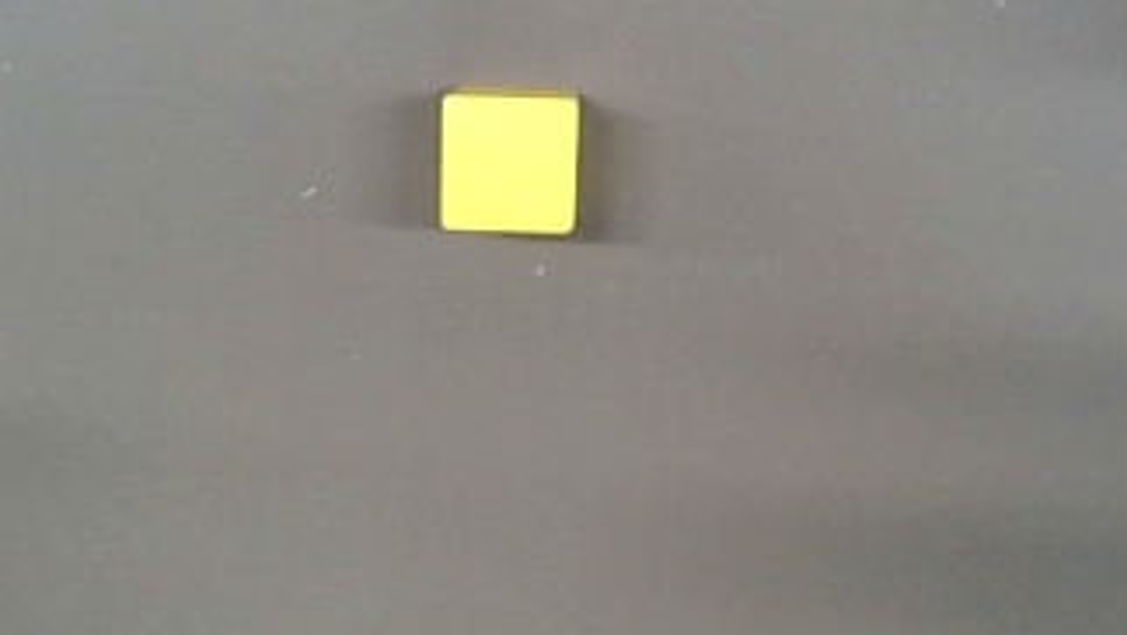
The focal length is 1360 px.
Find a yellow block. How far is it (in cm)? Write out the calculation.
Pixel: (507, 137)
Endpoints: (507, 233), (513, 90)
Apparent size = √((513 − 507)² + (233 − 90)²) = 143 px
Actual size ≈ 5.2 cm
Depth = focal length × actual size / apparent size = 1360 × 5.2 / 143 = 49.5 cm
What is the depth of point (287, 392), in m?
0.561
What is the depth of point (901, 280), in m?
0.547
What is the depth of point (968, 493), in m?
0.563
